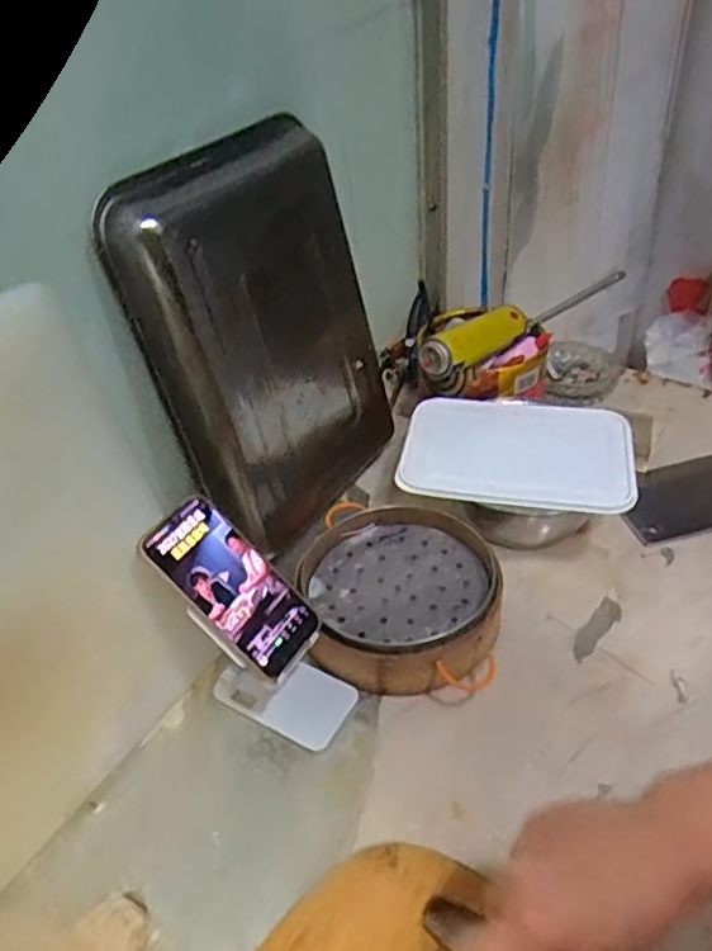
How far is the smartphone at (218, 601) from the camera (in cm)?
57.4
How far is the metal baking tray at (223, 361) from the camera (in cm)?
70.0
